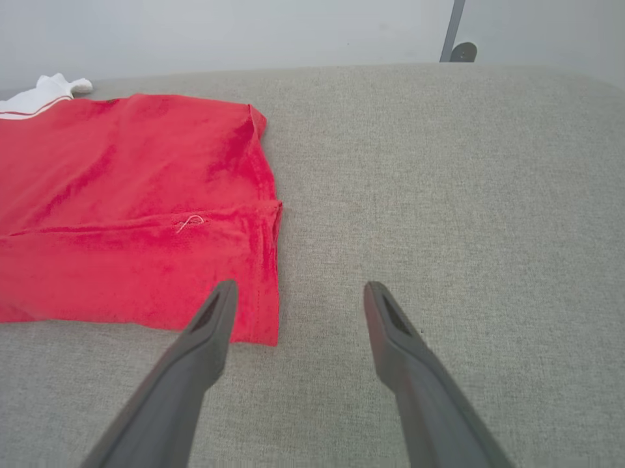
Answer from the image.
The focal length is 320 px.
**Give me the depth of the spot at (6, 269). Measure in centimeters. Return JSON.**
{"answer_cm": 22.4}

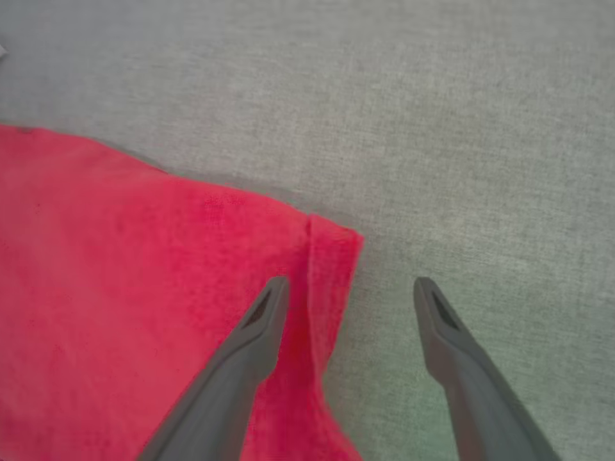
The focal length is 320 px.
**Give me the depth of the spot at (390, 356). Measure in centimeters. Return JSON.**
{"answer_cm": 12.8}

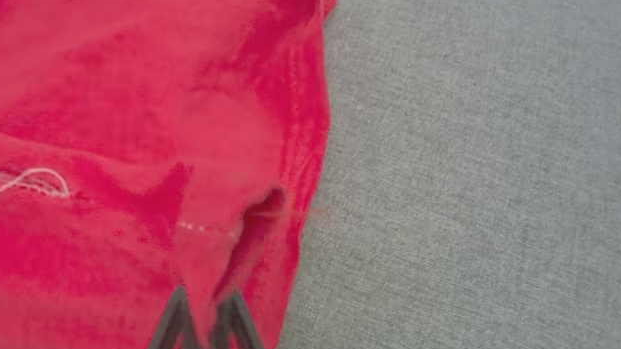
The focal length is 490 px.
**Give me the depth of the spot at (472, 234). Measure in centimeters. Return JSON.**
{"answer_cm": 19.1}

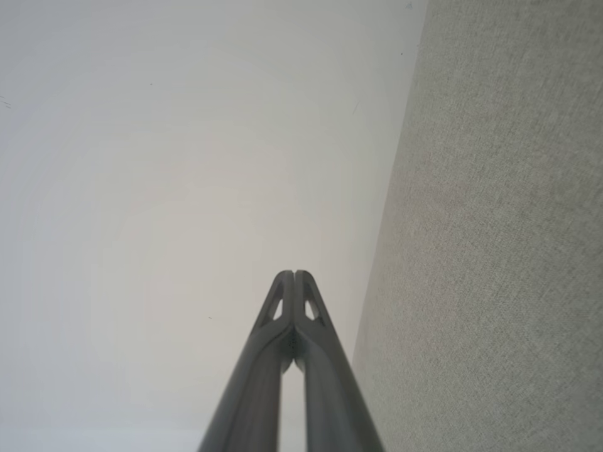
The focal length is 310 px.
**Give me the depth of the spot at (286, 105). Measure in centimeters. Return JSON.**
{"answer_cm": 50.7}

